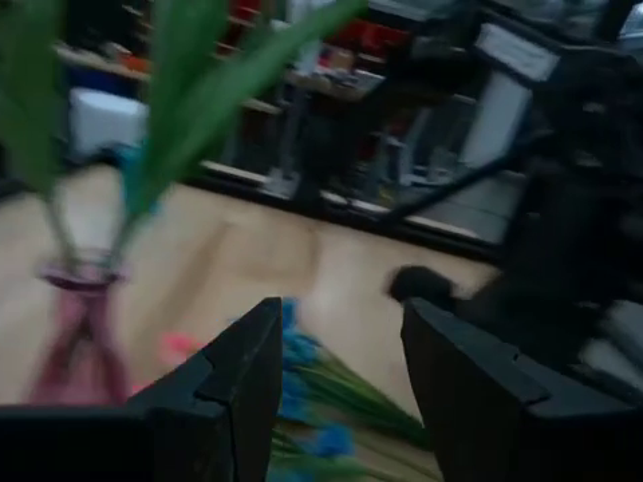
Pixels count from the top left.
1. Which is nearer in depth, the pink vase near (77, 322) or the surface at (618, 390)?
Of the pink vase near (77, 322) and the surface at (618, 390), nearest the camera position is the pink vase near (77, 322).
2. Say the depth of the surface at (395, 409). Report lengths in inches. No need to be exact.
The surface at (395, 409) is at a depth of 13in.
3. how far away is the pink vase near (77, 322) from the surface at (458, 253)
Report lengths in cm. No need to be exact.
Between the surface at (458, 253) and the pink vase near (77, 322), the distance is 67cm.
